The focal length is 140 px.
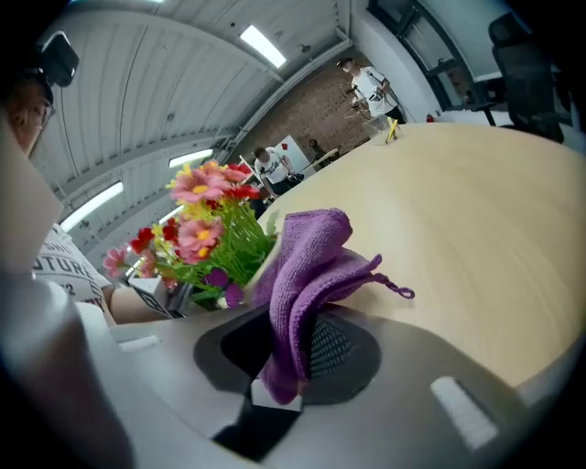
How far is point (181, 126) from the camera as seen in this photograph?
1886 millimetres

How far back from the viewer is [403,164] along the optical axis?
0.252 m

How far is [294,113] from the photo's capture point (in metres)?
2.909

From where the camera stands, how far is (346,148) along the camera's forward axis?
9.886 ft

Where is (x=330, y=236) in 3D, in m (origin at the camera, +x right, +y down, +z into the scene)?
(0.024, 0.003, 0.078)

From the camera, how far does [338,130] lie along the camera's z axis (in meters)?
2.838

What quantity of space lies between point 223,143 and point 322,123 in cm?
287.9

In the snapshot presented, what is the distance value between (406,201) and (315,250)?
7.92 inches

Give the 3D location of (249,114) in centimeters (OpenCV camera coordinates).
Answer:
(-110.9, -332.2, 312.1)

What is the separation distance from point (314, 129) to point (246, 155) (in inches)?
87.43

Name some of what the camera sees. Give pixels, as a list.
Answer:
- flowers [207, 230]

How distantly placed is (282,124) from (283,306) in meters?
4.257

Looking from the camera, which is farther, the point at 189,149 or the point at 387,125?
the point at 189,149

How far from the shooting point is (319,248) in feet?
0.256

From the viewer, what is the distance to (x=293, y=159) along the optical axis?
3.130 metres

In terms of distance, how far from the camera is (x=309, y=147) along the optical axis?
3322 mm

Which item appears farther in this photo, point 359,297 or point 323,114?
point 323,114

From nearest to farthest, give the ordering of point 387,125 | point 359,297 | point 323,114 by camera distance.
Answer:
point 359,297 → point 387,125 → point 323,114
